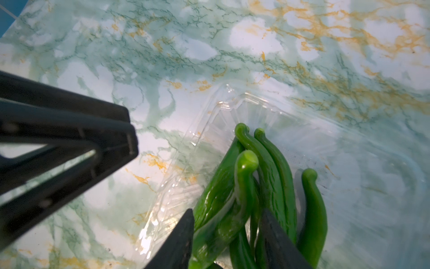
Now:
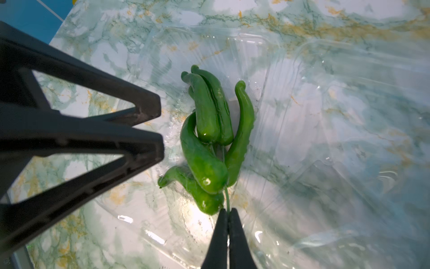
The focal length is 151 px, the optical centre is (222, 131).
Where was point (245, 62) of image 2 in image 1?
[271, 118]
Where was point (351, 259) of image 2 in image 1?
out of view
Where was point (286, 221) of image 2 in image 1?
out of view
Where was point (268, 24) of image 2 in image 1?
[297, 74]
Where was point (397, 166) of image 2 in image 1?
out of view
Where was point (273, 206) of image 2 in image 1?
out of view
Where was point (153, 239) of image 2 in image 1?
out of view
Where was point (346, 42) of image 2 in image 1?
[384, 111]
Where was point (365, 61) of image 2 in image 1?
[405, 135]
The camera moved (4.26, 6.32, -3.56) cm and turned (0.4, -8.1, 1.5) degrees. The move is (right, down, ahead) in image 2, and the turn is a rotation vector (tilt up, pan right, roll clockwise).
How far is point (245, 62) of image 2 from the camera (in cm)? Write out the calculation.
Same point in image 1: (271, 118)
Lens distortion: small, but non-square pixels can throw off triangulation
Estimated depth ≈ 17.8 cm
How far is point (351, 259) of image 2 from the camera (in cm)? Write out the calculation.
Same point in image 1: out of view, so can't triangulate
Estimated depth ≈ 12.3 cm
